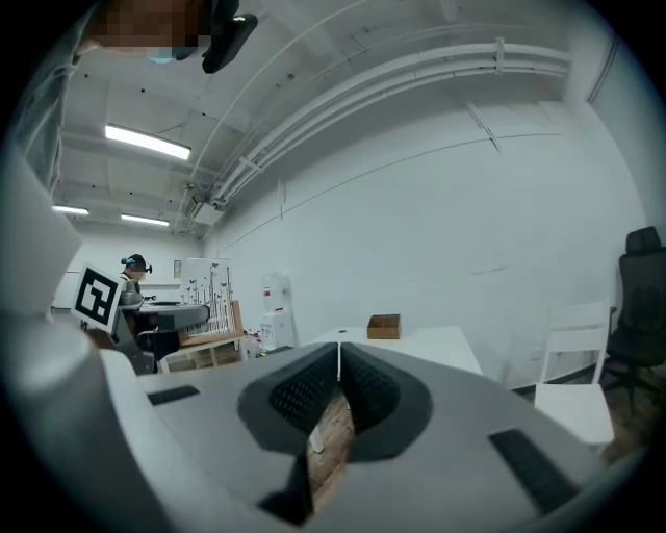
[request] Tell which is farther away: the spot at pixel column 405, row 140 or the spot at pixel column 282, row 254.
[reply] the spot at pixel column 282, row 254
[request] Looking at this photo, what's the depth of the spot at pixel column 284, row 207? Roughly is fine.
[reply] 7 feet
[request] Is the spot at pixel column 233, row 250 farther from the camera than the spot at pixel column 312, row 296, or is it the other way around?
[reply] the spot at pixel column 233, row 250
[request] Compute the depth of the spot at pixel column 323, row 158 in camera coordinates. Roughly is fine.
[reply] 6 feet
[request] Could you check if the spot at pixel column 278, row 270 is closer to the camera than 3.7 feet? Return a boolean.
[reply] false
